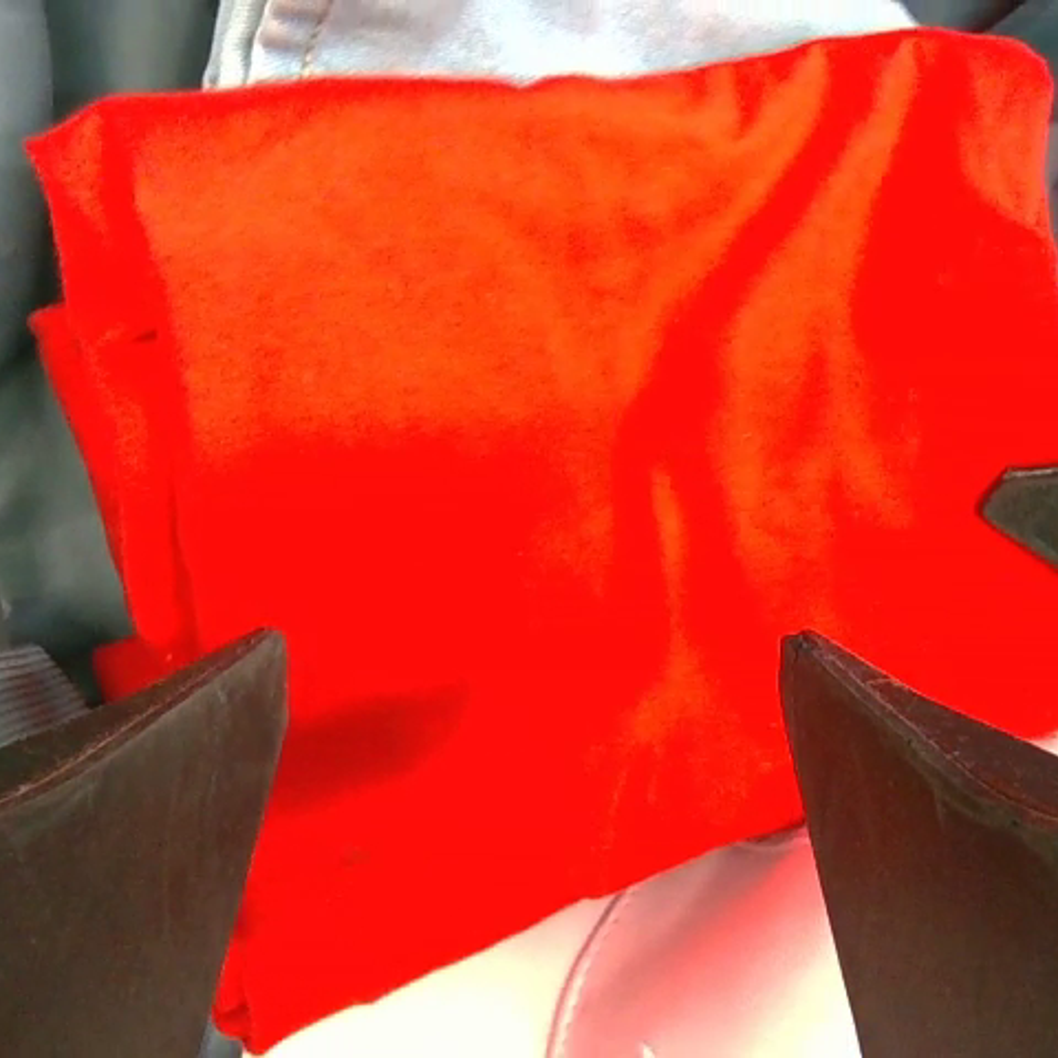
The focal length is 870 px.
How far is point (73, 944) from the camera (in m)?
0.085
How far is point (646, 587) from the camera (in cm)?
20.6
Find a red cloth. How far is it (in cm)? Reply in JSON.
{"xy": [552, 395], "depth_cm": 19.3}
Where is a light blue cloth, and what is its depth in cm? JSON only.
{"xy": [267, 38], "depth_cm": 17.4}
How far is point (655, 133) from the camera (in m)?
0.199
